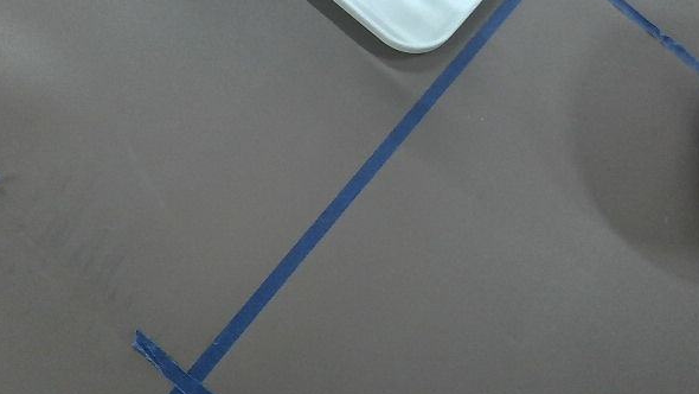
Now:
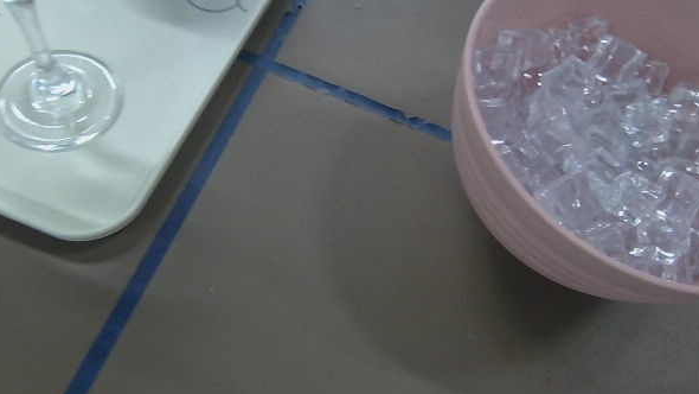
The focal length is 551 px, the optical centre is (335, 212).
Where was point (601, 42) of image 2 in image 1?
out of view
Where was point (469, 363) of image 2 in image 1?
[660, 239]
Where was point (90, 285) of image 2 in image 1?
[396, 86]
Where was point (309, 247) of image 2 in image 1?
[560, 112]
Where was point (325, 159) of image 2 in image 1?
[586, 47]
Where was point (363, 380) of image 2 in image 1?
[578, 222]
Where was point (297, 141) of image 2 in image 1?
[568, 26]
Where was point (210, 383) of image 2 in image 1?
[469, 185]
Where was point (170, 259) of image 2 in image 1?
[455, 86]
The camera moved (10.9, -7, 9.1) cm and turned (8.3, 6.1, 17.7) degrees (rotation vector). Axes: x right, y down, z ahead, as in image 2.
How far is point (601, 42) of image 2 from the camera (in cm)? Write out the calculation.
Match in image 1: out of view, so can't triangulate
Depth ≈ 35.1 cm
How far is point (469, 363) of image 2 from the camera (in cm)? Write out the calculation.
Match in image 1: (660, 239)
Lens distortion: small
Corrected for the turn = (660, 239) rotated by (-8.3, -6.1, -17.7) degrees = (592, 228)
Parallax in y = 228 − 363 = -135 px
Pixels from centre = 228 − 212 = 16 px
Depth = (focal length × move down − pixels from centre × move ahead) / parallax = (551 × (-7) − 16 × 9.1) / (-135) = (-3857 − 145.6) / (-135) = -4002.6 / (-135) = 29.6 cm
